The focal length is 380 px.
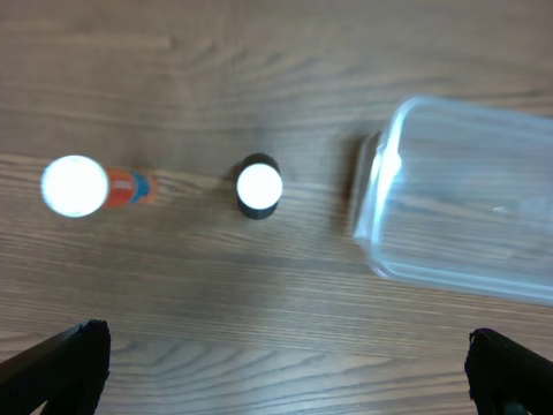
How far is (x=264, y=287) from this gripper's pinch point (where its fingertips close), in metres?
0.27

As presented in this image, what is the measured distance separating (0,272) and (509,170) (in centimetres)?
49.7

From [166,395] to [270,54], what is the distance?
0.34 m

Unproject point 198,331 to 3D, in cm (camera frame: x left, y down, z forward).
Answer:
(7.4, 11.8, 35.7)

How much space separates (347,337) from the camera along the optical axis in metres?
0.37

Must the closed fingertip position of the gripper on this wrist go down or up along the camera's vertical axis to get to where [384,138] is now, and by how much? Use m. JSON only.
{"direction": "up", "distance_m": 0.082}

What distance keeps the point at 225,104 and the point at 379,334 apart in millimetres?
270

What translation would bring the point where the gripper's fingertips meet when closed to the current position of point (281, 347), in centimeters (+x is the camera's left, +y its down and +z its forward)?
(-0.4, 10.2, 26.8)

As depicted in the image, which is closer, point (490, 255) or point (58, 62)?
point (58, 62)

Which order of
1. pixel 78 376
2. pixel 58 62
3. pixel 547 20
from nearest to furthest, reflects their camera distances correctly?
pixel 78 376
pixel 58 62
pixel 547 20

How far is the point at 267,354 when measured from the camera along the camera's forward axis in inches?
14.27

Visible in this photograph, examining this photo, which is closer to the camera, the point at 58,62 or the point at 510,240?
the point at 58,62

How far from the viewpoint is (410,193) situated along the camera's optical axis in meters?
0.36

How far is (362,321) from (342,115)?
0.20m

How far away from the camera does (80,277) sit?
1.143 ft

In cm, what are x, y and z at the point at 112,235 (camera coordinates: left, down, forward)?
(15.1, 2.6, 34.9)

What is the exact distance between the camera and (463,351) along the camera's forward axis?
0.38 meters

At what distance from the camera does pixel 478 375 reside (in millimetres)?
88

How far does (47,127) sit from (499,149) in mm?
432

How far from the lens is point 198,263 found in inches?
13.98

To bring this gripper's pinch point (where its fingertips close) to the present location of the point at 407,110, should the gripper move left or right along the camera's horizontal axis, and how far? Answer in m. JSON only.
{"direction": "right", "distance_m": 0.090}

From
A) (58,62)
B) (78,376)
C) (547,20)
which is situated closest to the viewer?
(78,376)

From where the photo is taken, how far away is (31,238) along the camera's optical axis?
344 mm

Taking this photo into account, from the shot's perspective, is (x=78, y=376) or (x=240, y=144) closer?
(x=78, y=376)

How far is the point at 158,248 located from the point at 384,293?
22.2cm

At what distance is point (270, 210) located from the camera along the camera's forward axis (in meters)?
0.28

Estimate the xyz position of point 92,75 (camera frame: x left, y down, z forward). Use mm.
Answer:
(167, -120, 343)
